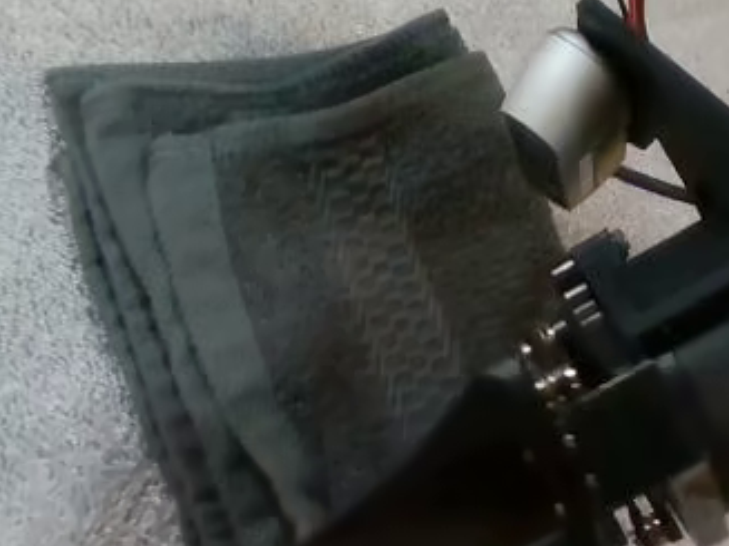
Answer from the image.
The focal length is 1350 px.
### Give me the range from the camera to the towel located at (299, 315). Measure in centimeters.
35.9

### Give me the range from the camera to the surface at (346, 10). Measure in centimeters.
45.5

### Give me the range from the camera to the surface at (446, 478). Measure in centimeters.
25.1

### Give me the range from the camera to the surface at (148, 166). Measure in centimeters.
36.2

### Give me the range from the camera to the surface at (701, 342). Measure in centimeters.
25.4

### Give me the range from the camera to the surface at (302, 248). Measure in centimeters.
36.9

